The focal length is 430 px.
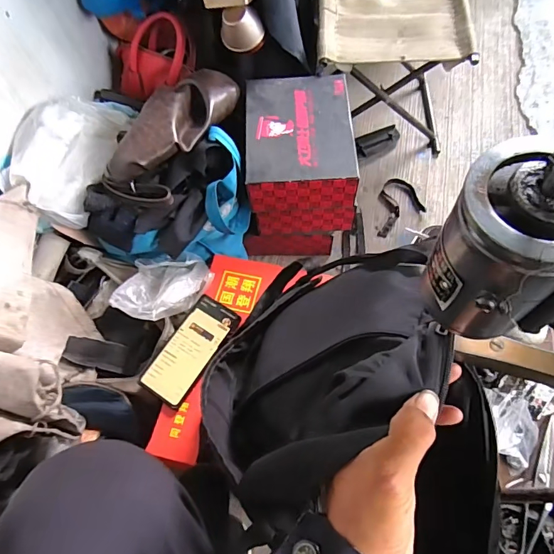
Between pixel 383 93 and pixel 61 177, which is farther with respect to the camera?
pixel 383 93

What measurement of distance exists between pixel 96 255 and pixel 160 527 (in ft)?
1.509

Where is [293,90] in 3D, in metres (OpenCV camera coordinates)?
(0.026, -0.294, 0.669)

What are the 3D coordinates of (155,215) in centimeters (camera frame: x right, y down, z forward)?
(-17.4, -8.8, 61.5)

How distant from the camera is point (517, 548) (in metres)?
0.546

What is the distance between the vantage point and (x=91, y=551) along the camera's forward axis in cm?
25.3

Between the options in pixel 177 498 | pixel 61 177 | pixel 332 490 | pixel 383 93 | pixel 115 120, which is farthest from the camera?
pixel 383 93

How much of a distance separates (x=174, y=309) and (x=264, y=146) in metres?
0.273

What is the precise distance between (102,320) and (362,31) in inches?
24.41

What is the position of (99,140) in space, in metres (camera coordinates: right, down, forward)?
(-0.273, -0.211, 0.662)

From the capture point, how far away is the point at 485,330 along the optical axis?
0.238 metres

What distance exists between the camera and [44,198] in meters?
0.595

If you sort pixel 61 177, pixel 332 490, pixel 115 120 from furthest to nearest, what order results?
pixel 115 120 > pixel 61 177 > pixel 332 490

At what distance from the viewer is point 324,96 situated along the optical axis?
66.0cm

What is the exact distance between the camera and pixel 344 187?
2.041ft

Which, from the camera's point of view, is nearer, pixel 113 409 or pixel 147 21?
pixel 113 409

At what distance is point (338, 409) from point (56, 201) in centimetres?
51.4

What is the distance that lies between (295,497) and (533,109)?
92.3cm

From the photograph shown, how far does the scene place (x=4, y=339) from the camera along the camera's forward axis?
20.68 inches

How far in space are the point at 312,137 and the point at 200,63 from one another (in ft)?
1.204

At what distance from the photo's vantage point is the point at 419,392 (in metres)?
0.283

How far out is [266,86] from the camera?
675mm

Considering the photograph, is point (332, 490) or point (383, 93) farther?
point (383, 93)
